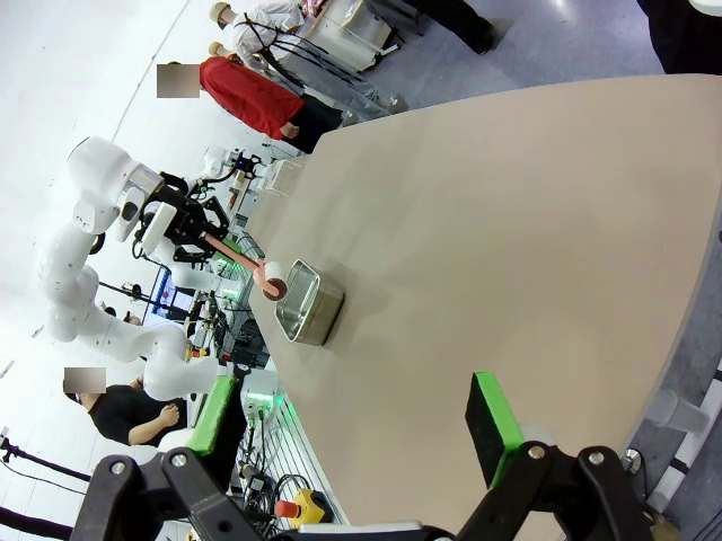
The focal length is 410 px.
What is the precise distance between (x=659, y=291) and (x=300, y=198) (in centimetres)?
102.6

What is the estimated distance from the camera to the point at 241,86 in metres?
2.01

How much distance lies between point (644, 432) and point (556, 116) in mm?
909

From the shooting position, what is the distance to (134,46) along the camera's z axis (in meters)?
3.59

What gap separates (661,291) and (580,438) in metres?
0.13

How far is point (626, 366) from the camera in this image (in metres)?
0.26

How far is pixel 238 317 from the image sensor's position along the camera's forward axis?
87.81 inches

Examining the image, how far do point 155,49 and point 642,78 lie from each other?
4889 millimetres

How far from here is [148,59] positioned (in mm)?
3694

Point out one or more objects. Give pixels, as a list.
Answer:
- pan [309, 302]

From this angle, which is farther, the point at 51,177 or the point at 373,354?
the point at 51,177

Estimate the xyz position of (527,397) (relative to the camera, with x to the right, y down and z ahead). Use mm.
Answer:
(144, 105, 328)

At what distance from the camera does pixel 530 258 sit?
1.253 ft

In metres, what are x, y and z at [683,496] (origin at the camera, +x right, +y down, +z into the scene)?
(0.796, 0.544, 0.678)

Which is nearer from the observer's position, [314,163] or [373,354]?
[373,354]

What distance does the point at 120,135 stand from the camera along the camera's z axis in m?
3.79

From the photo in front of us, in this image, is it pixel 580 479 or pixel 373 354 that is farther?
pixel 373 354

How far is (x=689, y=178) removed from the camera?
249 mm
